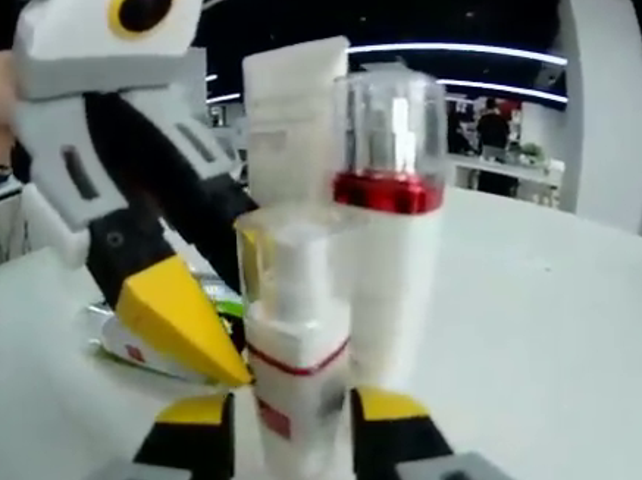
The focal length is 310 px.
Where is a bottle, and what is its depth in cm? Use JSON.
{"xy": [297, 316], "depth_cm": 8.1}
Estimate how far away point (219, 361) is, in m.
0.085
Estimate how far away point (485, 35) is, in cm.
279.6
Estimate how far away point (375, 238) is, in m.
0.101
